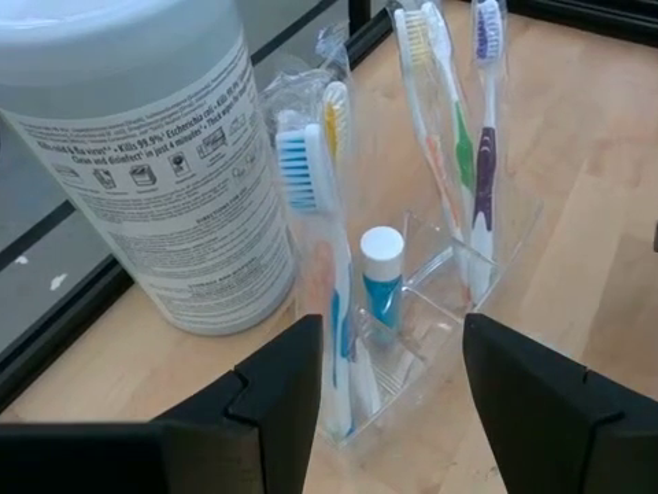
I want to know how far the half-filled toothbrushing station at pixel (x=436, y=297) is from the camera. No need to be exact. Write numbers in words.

three hundred seven millimetres

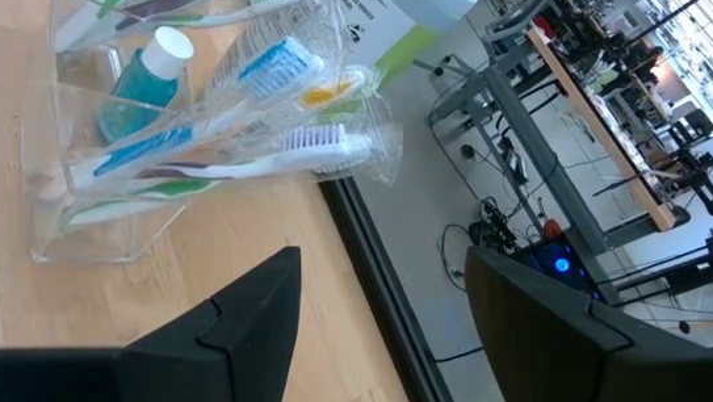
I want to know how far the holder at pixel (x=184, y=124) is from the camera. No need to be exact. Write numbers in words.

one hundred sixty-six millimetres

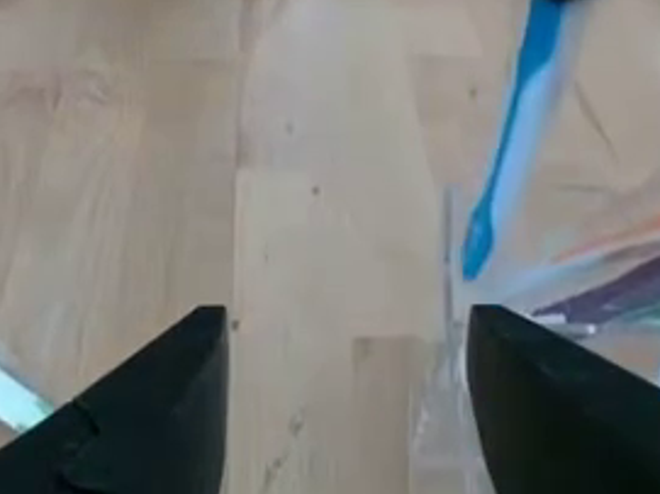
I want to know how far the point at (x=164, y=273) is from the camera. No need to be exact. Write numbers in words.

three hundred twenty-eight millimetres

